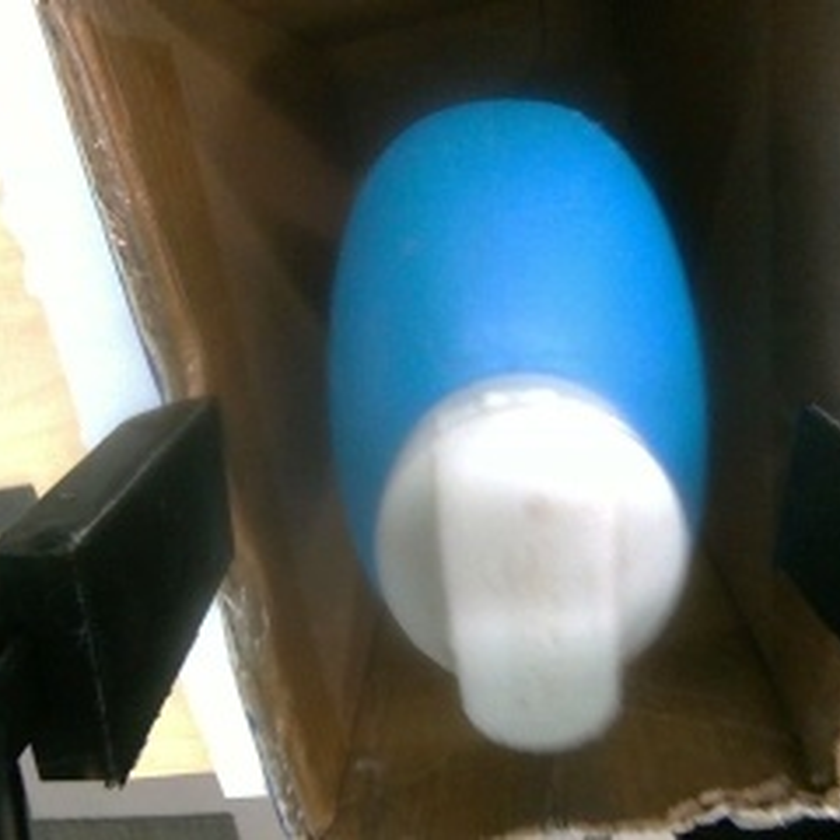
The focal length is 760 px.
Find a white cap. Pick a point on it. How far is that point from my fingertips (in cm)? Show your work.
Where the fingertips would meet: at (492, 471), depth ≈ 11.4 cm
White cap: at (516, 439), depth ≈ 7.2 cm
Forward = object depth − fingertip depth = 7.2 − 11.4 = -4.2 cm
Right of the fingertips ≈ -0.1 cm
Down from the fingertips ≈ -0.6 cm
Total distance = √(forward² + right² + down²) = √((-4.2)² + (-0.1)² + (-0.6)²) = 4.2 cm
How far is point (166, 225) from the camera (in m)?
0.109
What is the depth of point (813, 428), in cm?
8.8
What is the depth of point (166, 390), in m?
0.095
